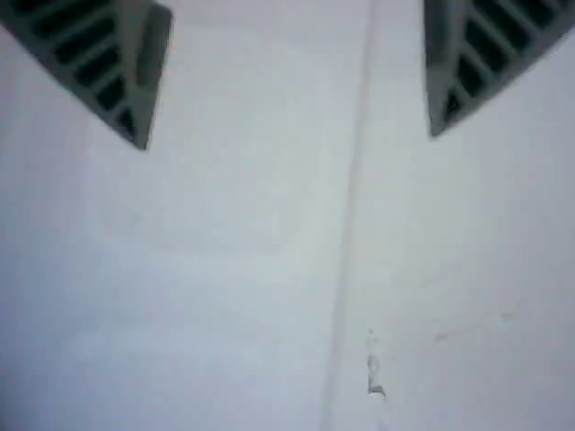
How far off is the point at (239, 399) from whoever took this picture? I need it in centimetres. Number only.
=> 21.7
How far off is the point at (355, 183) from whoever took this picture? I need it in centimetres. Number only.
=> 20.2
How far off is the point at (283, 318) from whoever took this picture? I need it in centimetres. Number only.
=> 21.1
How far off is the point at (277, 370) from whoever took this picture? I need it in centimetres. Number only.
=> 21.5
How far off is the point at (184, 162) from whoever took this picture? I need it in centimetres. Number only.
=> 19.9
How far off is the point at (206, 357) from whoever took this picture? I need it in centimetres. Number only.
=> 21.3
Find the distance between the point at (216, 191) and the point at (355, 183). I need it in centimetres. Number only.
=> 6.8
